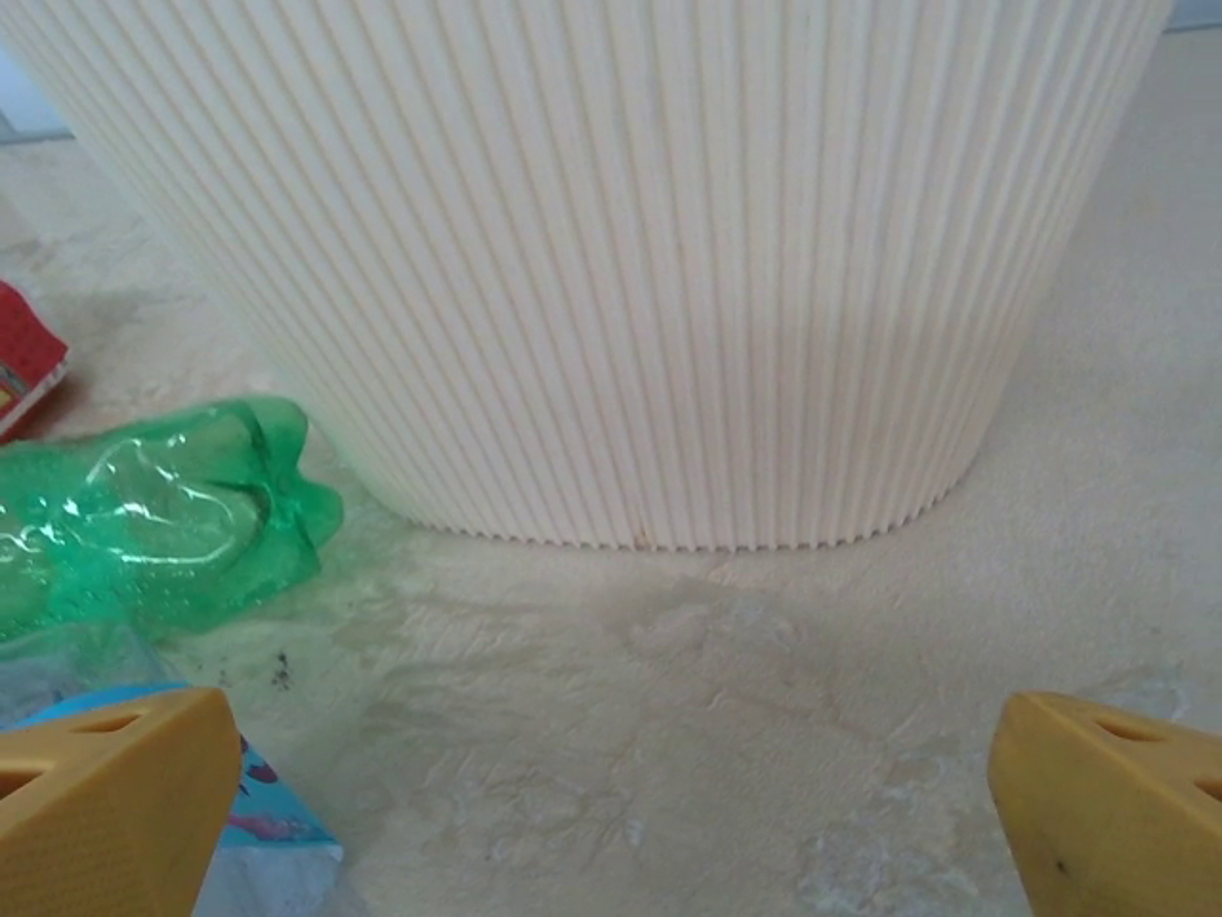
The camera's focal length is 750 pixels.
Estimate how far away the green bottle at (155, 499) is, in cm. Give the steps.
Actual size ≈ 5.0 cm
Edges: (139, 423), (183, 628)
Size in pixels = √((183 - 139)² + (628 - 423)²) = 210 px
Distance = focal length × actual size / size in pixels = 750 × 5.0 / 210 = 17.9 cm
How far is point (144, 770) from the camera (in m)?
0.078
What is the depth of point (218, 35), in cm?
9.9
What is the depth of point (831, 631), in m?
0.181
